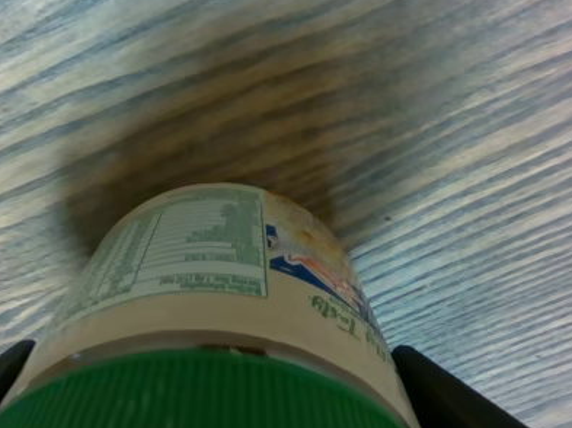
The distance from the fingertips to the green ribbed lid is 4 cm.
